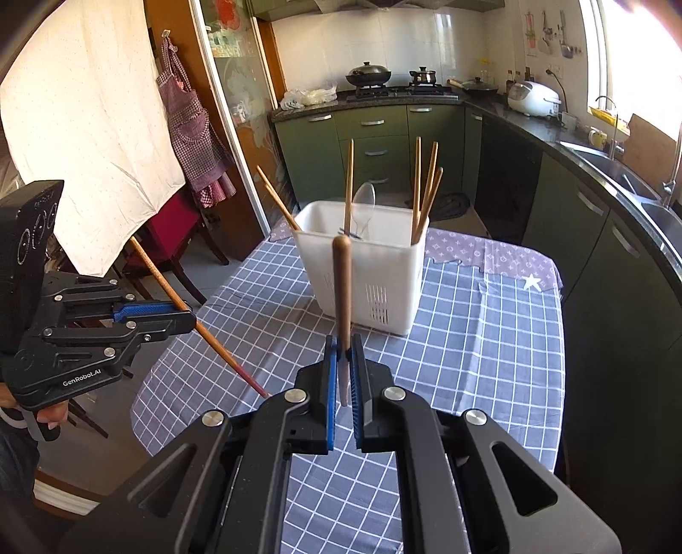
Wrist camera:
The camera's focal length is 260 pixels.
### Tell me the distance from the camera to the point at (138,424). Measure in meters.
That's 0.29 m.

### Checking: how far is the point at (138,424) from the point at (363,107), in meters?
Estimated: 1.79 m.

### What's the distance from my viewpoint to the point at (189,197), in meters?
It's about 1.31 m away.

### Compute the depth of the point at (511,261) in camera coordinates. Measure in meters.
I'd estimate 0.40 m.

